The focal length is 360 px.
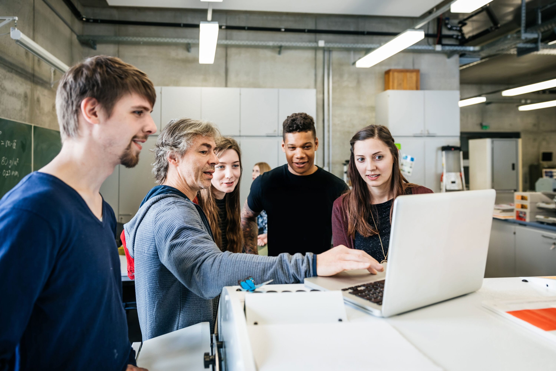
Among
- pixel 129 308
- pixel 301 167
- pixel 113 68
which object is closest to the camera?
pixel 113 68

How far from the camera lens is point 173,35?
5273 mm

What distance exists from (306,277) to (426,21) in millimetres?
3990

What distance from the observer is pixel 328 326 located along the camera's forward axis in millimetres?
716

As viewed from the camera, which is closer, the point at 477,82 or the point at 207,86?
the point at 207,86

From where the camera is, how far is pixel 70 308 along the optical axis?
710 mm

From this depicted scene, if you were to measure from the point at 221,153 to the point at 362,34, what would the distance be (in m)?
4.35

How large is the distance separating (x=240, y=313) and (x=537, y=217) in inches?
172

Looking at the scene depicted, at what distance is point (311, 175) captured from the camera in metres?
2.31

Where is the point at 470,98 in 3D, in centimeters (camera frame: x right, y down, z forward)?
(408, -184, 764)

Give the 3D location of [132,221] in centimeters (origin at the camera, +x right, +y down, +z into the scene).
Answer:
(-50, 12, 123)

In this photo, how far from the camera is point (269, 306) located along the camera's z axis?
76 cm

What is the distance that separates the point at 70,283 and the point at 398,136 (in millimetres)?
4946

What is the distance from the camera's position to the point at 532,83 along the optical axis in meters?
8.45

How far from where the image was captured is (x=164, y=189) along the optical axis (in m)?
1.18

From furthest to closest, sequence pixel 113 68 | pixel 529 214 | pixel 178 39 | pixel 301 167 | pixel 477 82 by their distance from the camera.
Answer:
pixel 477 82 > pixel 178 39 > pixel 529 214 > pixel 301 167 > pixel 113 68

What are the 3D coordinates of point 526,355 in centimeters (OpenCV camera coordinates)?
(46, 32, 67)

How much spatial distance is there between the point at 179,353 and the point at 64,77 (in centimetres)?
72

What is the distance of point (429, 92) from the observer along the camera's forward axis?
515 cm

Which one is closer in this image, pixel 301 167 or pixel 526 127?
pixel 301 167

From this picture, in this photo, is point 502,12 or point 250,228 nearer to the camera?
point 250,228

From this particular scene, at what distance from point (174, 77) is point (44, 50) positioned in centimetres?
221

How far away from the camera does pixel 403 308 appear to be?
84 centimetres
